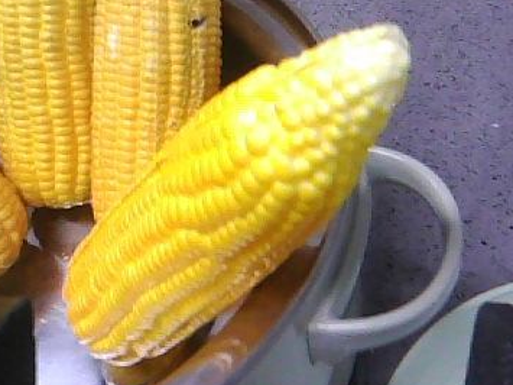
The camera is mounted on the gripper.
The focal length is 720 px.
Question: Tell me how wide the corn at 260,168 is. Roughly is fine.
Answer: That'd be about 4 centimetres.

